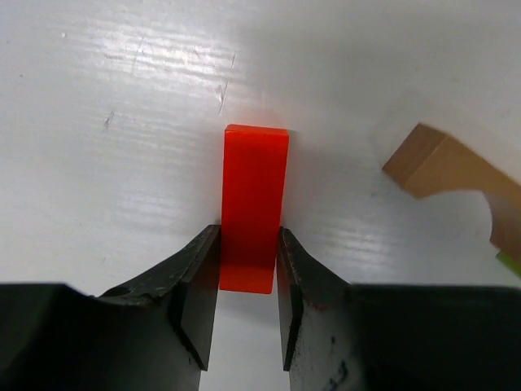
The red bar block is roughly 2.4 centimetres across.
